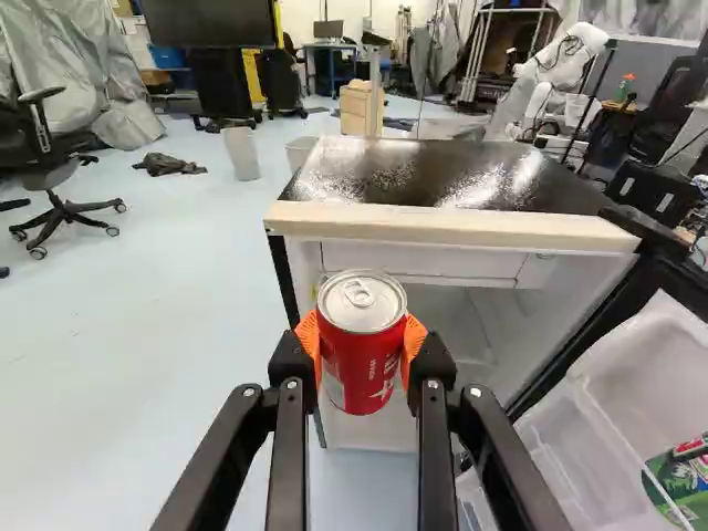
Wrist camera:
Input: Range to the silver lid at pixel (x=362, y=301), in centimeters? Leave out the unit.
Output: 17.9
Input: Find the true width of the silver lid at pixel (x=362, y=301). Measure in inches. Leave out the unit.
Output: 2.3
